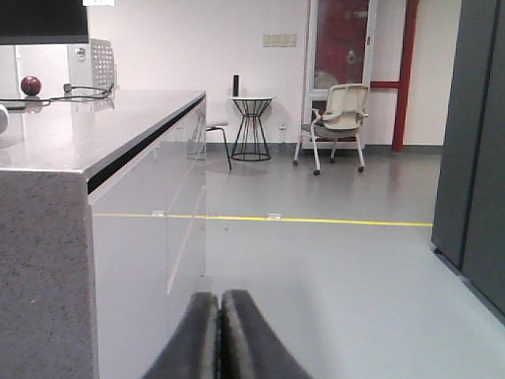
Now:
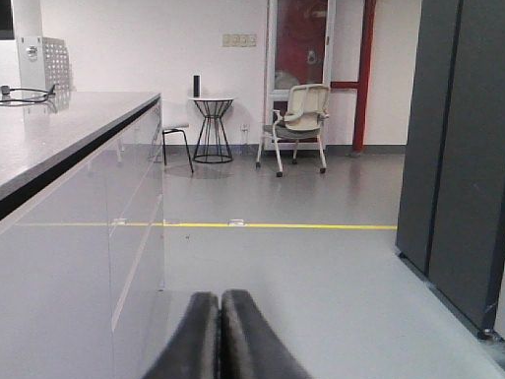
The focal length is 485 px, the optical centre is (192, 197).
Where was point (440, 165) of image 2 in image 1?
[475, 163]
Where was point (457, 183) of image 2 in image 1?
[491, 179]
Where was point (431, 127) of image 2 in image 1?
[467, 125]
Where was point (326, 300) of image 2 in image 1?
[360, 290]
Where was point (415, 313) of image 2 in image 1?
[447, 304]
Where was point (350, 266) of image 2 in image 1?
[385, 259]
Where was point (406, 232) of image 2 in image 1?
[441, 229]
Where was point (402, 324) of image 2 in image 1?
[433, 313]
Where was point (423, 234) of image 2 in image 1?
[458, 230]
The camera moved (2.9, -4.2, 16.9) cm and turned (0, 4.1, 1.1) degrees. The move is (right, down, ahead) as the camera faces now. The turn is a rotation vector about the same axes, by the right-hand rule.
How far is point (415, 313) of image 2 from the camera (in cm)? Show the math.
Same point in image 1: (447, 304)
Lens distortion: small
Corrected for the turn = (447, 304) rotated by (0, -4.1, -1.1) degrees = (406, 296)
Parallax in y = 296 - 313 = -17 px
Pixels from centre = 296 - 197 = 99 px
Depth = (focal length * move down - pixels from centre * move ahead) / parallax = (485 * (-4.2) - 99 * 16.9) / (-17) = (-2037 - 1673.1) / (-17) = -3710.1 / (-17) = 218.2 cm
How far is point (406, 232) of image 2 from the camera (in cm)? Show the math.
Same point in image 1: (441, 229)
Lens distortion: small
Corrected for the turn = (441, 229) rotated by (0, -4.1, -1.1) degrees = (399, 224)
Parallax in y = 224 - 232 = -8 px, too small to triangulate
Depth by eye ≈ 268.3 cm
